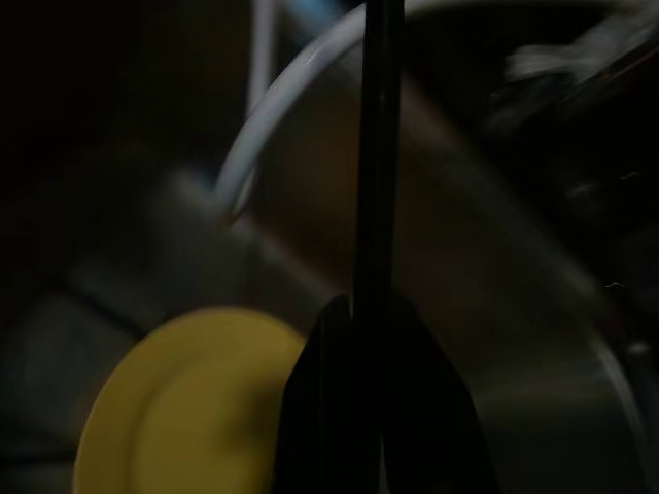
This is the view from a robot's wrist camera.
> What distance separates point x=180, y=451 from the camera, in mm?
~250 millimeters
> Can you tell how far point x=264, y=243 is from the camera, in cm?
~39.2 centimeters
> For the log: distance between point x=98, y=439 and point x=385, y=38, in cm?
~27.2 centimeters
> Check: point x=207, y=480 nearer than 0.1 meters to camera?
nope
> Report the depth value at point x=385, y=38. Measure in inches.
~3.6 inches
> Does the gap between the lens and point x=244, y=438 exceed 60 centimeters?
nope
